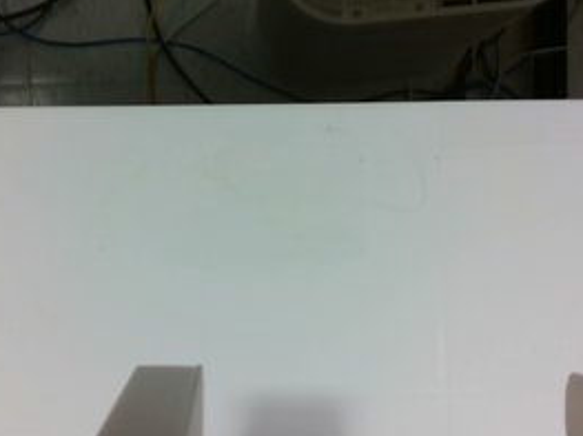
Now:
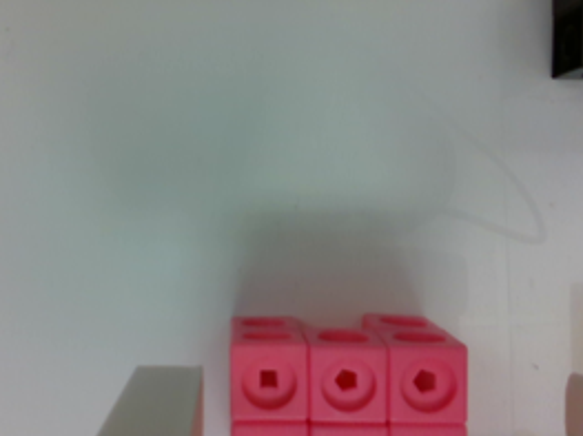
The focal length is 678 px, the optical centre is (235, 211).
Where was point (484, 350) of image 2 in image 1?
out of view
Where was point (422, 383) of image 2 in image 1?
out of view
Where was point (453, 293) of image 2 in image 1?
out of view
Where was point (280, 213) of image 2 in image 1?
out of view
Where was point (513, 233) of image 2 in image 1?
out of view
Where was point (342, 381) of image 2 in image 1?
out of view
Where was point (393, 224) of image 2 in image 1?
out of view
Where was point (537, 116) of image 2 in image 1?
out of view
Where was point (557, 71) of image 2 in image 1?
out of view
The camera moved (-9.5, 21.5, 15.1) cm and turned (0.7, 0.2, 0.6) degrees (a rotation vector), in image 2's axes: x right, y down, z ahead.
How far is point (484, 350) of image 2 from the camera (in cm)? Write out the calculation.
In image 1: out of view, so can't triangulate
Depth by eye ~ 20.9 cm
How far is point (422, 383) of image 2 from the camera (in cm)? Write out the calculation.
In image 1: out of view, so can't triangulate
Depth by eye ~ 17.5 cm
